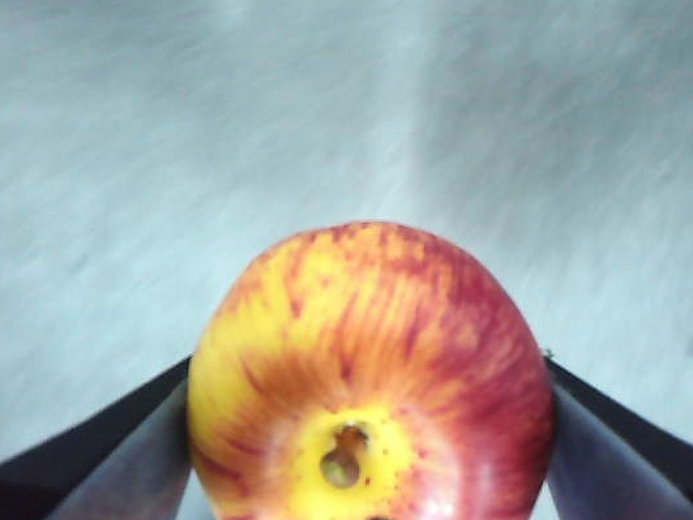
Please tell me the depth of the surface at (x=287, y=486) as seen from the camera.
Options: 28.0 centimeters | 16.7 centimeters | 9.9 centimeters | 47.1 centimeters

9.9 centimeters

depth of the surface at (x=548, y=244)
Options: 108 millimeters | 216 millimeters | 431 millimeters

216 millimeters

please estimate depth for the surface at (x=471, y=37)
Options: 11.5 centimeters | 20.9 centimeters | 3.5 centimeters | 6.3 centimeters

20.9 centimeters

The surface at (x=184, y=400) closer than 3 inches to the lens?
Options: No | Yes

No

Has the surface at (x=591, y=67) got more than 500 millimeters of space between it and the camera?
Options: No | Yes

No

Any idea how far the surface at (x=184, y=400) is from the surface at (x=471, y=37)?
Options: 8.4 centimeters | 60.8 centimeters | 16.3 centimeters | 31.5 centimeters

16.3 centimeters

